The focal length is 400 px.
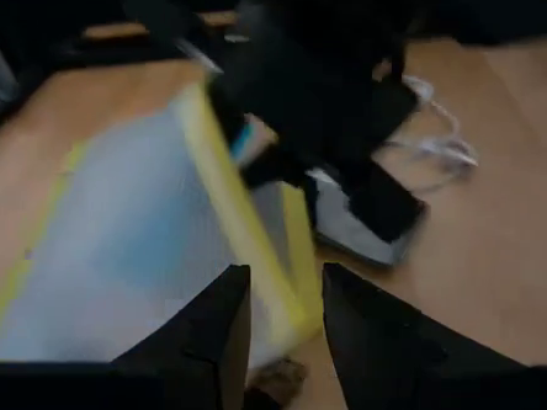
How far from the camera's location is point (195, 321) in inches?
2.71

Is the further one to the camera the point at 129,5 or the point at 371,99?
the point at 129,5

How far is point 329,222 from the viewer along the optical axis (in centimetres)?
31.6

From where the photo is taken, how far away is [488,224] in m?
0.309

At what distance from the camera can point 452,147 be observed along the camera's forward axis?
38.0 centimetres

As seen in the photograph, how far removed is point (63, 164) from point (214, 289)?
0.411 metres

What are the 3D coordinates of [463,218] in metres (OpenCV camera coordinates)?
(0.145, 0.010, 0.315)

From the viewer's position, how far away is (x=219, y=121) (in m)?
0.201

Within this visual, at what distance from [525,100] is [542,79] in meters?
0.051

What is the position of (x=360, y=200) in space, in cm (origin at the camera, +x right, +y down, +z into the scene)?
(4.3, -0.2, 20.5)

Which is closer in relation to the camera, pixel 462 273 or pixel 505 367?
pixel 505 367

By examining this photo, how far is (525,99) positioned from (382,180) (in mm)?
316

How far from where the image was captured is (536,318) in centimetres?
25.2

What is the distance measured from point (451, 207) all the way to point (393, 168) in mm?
64

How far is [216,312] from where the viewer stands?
73 mm

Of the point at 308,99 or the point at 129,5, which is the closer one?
the point at 308,99

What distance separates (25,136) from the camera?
48.1 centimetres
